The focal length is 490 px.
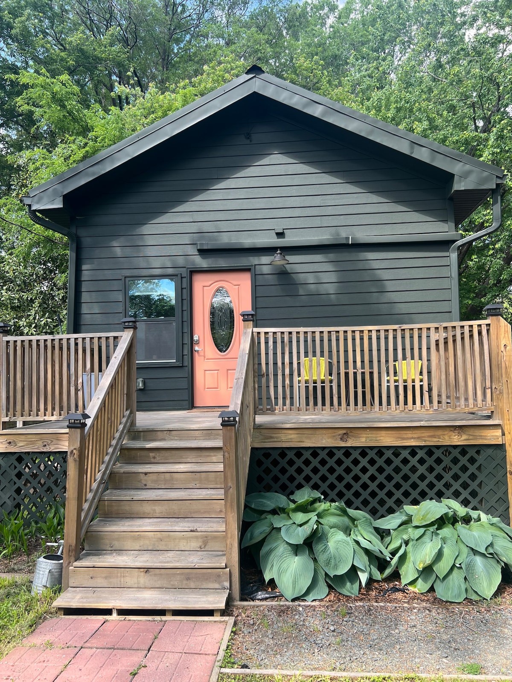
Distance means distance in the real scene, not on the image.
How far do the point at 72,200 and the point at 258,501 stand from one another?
16.2ft

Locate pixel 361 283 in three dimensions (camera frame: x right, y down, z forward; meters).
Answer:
(1.44, -0.79, 6.76)

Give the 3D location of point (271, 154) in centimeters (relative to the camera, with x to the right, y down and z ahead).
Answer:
(21, -264, 700)

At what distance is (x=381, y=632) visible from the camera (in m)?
3.11

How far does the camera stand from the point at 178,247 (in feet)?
22.9

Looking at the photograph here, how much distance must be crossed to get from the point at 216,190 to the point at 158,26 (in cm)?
1935

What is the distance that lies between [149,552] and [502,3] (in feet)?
67.7

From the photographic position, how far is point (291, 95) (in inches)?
255

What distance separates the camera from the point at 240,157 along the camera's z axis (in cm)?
701

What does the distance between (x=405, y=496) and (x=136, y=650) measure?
11.3 ft

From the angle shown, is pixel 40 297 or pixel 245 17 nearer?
pixel 40 297

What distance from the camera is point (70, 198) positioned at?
6.77m

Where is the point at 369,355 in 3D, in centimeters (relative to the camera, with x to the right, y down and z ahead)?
(155, 20, 675)

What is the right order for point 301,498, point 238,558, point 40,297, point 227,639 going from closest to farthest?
point 227,639 → point 238,558 → point 301,498 → point 40,297

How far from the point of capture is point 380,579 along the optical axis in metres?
3.76

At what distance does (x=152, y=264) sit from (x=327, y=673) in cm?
551

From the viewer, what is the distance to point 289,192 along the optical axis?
22.7 feet

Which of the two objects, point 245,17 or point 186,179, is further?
point 245,17

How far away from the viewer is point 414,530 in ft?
12.9

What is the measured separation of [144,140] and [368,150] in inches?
119

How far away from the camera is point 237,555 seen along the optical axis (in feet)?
11.6

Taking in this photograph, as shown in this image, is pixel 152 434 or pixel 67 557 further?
pixel 152 434

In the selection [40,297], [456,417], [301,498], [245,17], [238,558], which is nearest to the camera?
[238,558]
